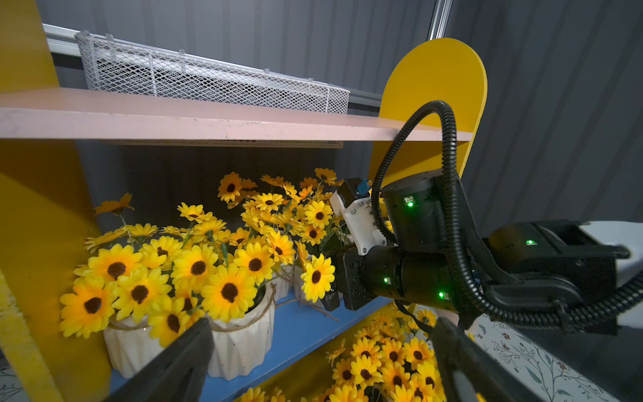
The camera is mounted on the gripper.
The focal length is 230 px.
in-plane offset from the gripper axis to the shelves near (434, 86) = 20.1 cm to the right, 7.6 cm up
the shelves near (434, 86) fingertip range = 43.6 cm
